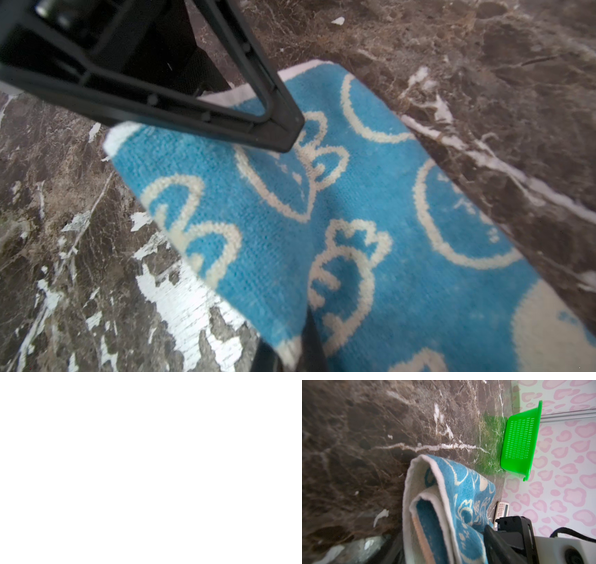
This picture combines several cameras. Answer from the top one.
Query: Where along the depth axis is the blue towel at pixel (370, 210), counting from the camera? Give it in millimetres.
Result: 121 millimetres
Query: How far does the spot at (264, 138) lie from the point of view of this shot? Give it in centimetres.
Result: 8.4 centimetres
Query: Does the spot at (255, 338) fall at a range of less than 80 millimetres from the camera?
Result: no
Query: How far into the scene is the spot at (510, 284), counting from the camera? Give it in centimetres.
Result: 10.0 centimetres
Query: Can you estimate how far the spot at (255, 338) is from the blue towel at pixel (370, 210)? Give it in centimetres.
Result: 8.6 centimetres
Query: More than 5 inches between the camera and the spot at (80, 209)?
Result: yes
